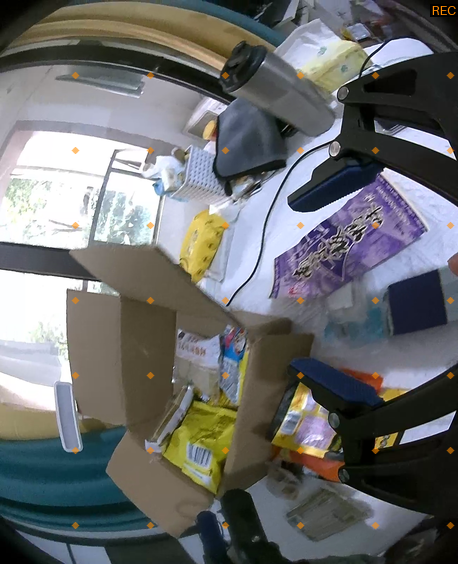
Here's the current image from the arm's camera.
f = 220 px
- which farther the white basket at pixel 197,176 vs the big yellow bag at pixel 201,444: The white basket.
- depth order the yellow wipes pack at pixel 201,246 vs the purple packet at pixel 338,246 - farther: The yellow wipes pack.
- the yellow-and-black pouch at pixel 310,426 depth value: 19.6 cm.
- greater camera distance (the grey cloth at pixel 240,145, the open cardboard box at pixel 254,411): The grey cloth.
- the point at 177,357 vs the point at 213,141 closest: The point at 177,357.
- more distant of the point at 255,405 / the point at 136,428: The point at 136,428.
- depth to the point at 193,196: 44.1 cm.
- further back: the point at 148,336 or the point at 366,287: The point at 148,336.
